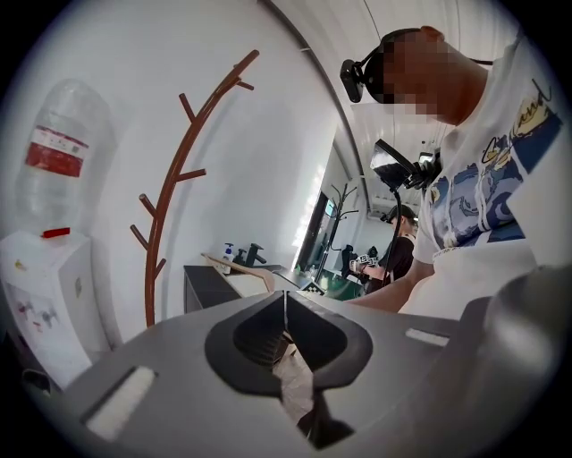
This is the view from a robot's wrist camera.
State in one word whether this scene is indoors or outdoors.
Indoors
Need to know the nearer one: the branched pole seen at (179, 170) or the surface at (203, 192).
the branched pole seen at (179, 170)
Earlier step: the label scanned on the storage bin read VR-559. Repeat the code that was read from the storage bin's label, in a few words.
VR-559
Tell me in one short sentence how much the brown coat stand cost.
I can't tell its price from the photo.
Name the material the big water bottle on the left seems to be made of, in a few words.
Clear plastic
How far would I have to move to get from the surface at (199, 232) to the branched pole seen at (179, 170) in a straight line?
about 40.0 cm
